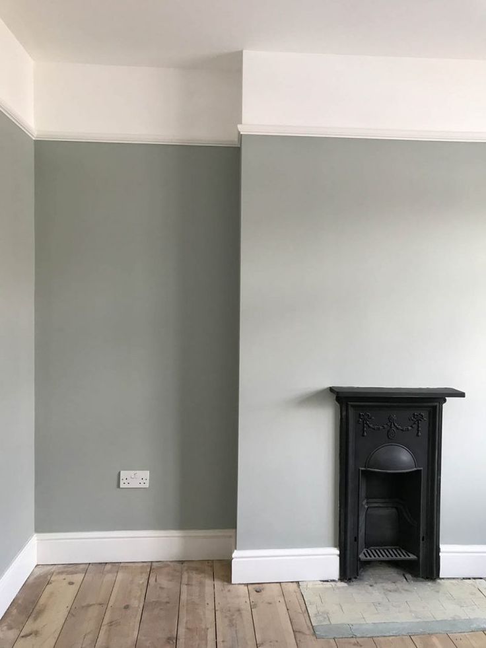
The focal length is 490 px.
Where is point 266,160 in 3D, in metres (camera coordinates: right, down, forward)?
(0.11, -0.80, 2.41)

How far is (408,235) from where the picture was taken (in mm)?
2473

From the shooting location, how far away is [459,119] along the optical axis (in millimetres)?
2465

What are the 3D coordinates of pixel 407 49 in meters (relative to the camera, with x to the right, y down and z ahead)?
(0.79, -1.31, 2.37)

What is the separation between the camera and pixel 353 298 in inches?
96.9

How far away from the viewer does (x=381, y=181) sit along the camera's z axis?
2457mm

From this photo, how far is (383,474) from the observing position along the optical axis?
254cm

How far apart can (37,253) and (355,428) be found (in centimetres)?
185

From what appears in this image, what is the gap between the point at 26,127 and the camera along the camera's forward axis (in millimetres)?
2418

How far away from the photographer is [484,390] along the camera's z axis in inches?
99.0

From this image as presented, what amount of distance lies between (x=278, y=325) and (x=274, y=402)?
384 mm

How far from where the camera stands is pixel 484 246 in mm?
2494

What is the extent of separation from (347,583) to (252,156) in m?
2.14

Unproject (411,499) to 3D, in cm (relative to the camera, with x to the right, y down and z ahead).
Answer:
(86, 89, 250)

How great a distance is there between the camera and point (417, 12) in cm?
207

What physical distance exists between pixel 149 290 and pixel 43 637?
1606 millimetres

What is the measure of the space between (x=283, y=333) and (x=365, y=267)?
53 cm

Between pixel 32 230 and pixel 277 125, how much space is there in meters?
1.34
